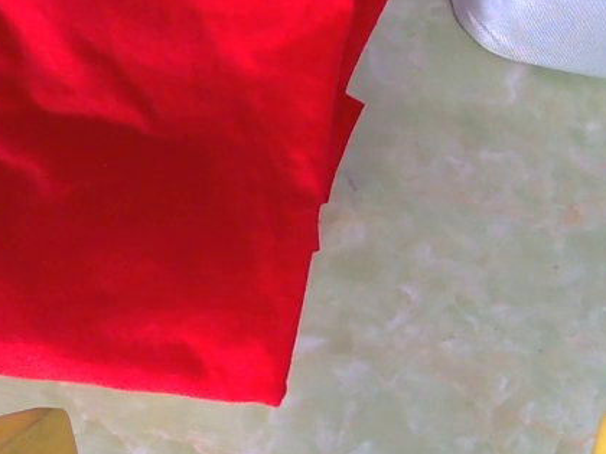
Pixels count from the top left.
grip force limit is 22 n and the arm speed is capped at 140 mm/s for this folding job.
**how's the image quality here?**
it's a bit soft and grainy, but bright enough to see things clearly.

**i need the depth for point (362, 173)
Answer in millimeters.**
300 millimeters.

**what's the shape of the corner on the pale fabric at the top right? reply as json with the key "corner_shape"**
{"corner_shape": "rounded"}

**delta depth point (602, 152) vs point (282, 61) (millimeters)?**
About 116 millimeters further away.

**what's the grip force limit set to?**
22 n

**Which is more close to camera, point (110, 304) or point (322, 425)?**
That would be point (110, 304).

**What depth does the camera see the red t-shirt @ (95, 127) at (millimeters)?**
Approximately 201 millimeters.

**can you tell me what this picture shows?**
a folded piece of red cloth lies on a pale green marbled surface, with a bit of whitish fabric at the top right and yellow gripper tips at the bottom corners.

